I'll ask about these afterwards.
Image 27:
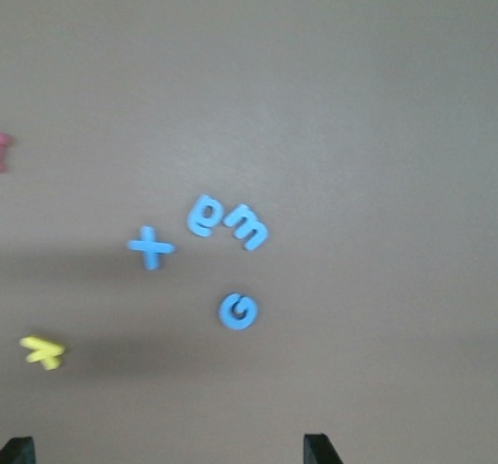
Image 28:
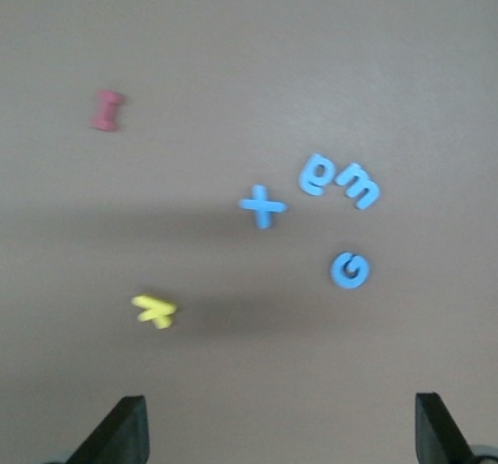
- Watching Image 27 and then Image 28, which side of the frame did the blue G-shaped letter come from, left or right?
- left
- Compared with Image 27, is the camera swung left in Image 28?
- yes
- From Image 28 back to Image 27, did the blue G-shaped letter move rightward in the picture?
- no
